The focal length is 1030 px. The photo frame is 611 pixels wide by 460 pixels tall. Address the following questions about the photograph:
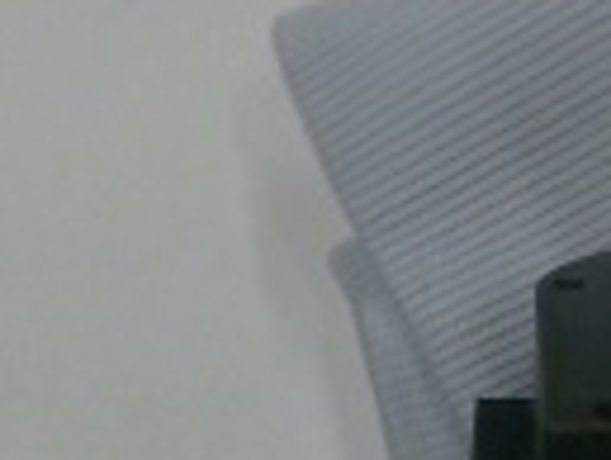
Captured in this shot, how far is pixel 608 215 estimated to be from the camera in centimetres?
10.4

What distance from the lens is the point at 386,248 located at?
0.110m

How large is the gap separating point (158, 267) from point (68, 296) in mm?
12

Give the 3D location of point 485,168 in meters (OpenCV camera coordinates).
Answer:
(0.019, -0.006, 0.107)

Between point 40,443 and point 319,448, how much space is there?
36 millimetres

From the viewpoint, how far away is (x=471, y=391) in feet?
0.330

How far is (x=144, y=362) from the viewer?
5.46 inches

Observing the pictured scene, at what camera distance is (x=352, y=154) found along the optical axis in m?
0.112

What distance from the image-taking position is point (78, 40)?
0.551 feet

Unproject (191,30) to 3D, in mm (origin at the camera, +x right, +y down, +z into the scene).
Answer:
(-16, -30, 163)

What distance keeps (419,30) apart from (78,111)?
7.0 cm

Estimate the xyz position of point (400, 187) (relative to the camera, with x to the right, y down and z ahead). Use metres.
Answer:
(0.010, -0.004, 0.110)

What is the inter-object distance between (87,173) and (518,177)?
71 mm

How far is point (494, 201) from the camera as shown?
0.351 feet

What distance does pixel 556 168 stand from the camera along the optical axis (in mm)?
105

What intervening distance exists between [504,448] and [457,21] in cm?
4.5

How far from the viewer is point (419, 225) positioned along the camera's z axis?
10.9cm
